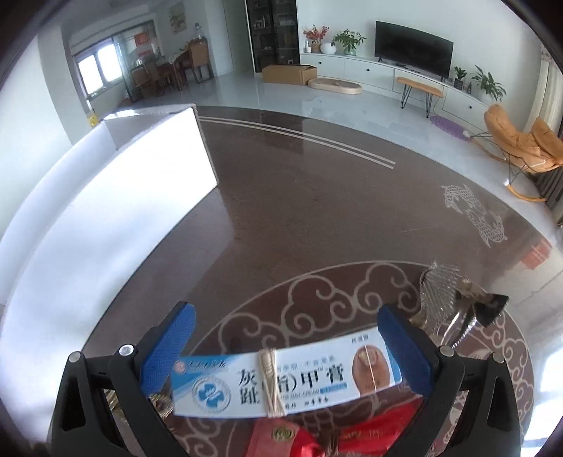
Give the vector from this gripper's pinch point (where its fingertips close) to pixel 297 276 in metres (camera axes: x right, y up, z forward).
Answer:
(0.008, 0.010, 0.031)

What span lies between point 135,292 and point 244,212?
12.9cm

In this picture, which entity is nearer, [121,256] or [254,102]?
[121,256]

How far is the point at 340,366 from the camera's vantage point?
101 millimetres

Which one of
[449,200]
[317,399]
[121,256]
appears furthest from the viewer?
[449,200]

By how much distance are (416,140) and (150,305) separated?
1.758 m

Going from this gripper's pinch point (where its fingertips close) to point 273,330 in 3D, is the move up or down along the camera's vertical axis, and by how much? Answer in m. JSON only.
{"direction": "down", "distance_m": 0.024}

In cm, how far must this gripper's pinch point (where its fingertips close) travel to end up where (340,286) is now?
4.7

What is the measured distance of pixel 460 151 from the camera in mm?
1191

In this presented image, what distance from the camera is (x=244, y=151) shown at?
26.9 cm

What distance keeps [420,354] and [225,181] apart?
236mm

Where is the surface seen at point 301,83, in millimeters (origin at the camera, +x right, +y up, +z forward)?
(187, 1847, 2046)

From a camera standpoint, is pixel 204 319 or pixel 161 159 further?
pixel 161 159

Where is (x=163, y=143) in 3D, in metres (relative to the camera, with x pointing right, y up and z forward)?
(-0.110, 0.088, 0.158)

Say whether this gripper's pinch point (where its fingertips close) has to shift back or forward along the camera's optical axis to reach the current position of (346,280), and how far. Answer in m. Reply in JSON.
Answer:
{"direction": "forward", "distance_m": 0.027}

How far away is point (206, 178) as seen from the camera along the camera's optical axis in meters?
0.225

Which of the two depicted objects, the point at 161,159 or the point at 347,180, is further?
the point at 347,180

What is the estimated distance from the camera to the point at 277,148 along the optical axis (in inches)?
10.46

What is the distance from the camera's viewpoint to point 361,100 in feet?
5.708

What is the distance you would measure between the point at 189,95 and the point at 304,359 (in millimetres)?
3509

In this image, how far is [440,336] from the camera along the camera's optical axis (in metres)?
0.120

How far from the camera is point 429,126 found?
1.421 m

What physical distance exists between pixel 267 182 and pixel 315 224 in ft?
0.249

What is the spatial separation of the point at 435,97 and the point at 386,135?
1138 mm

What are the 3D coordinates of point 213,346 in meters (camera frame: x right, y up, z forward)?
(-0.050, -0.073, 0.132)

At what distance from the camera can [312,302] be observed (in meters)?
0.148

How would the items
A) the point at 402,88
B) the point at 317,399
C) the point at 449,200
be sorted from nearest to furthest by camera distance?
the point at 317,399
the point at 449,200
the point at 402,88
